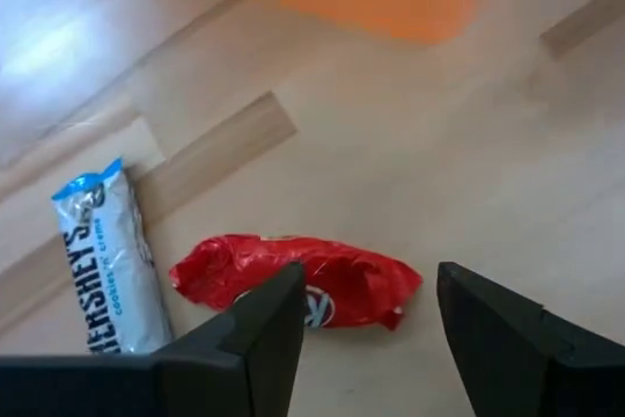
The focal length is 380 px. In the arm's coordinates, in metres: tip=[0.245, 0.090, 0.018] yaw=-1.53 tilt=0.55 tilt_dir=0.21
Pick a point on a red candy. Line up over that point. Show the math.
Red candy: pixel (353, 280)
Going straight down, the gripper lands at: (374, 278)
Offset right in the picture ≈ -0.007 m
Offset up in the picture ≈ -0.001 m
Picture right, in the arm's axes = (cos(yaw), sin(yaw)) = (cos(-1.53), sin(-1.53)) = (0.041, -0.999)
Picture up, in the arm's axes = (-sin(yaw), cos(yaw)) = (0.999, 0.041)
Move = offset right × picture right + offset up × picture up = -0.007 × (0.041, -0.999) + (-0.001) × (0.999, 0.041) = (-0.001, 0.007) m
Target = tip + move = (0.245, 0.090) + (-0.001, 0.007) = (0.244, 0.097) m
Distance to move = √((-0.001)² + 0.007²) = 0.007 m
Lined up already (within 0.02 m)? 0.007 < 0.02, so yes
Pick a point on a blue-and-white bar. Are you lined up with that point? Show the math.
Blue-and-white bar: pixel (105, 272)
Going straight down, the gripper lands at: (374, 278)
Offset right in the picture ≈ -0.099 m
Offset up in the picture ≈ 0.002 m
Picture right, in the arm's axes = (cos(yaw), sin(yaw)) = (cos(-1.53), sin(-1.53)) = (0.041, -0.999)
Picture up, in the arm's axes = (-sin(yaw), cos(yaw)) = (0.999, 0.041)
Move = offset right × picture right + offset up × picture up = -0.099 × (0.041, -0.999) + 0.002 × (0.999, 0.041) = (-0.002, 0.099) m
Target = tip + move = (0.245, 0.090) + (-0.002, 0.099) = (0.243, 0.189) m
Distance to move = √((-0.002)² + 0.099²) = 0.099 m
Lined up (within 0.02 m)? 0.099 ≥ 0.02, so no
